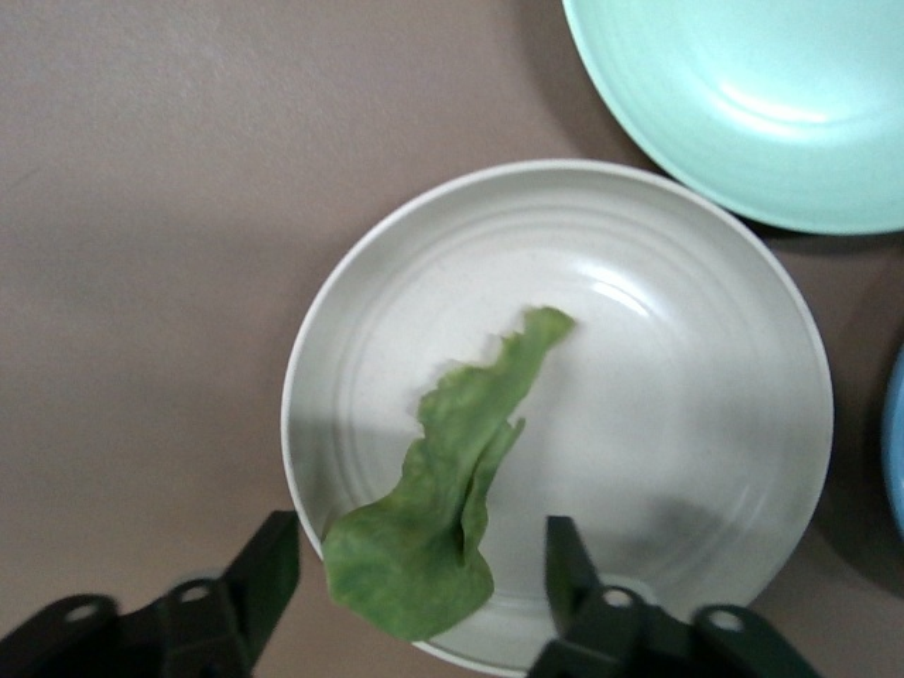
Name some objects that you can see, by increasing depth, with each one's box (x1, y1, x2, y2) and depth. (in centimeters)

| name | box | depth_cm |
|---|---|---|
| mint green plate | [564, 0, 904, 234] | 18.7 |
| green lettuce leaf | [323, 307, 575, 641] | 19.5 |
| white plate | [282, 161, 832, 675] | 21.3 |

